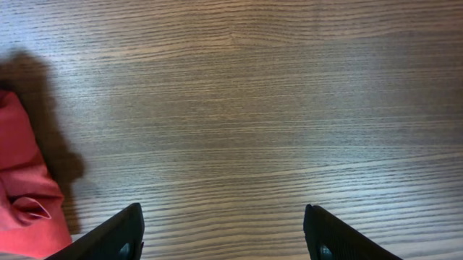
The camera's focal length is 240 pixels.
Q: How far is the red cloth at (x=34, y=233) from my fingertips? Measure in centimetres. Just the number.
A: 22
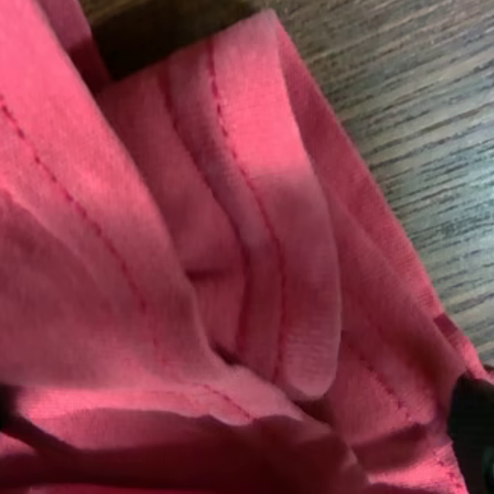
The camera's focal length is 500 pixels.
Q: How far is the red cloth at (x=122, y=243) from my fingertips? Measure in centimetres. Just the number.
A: 4
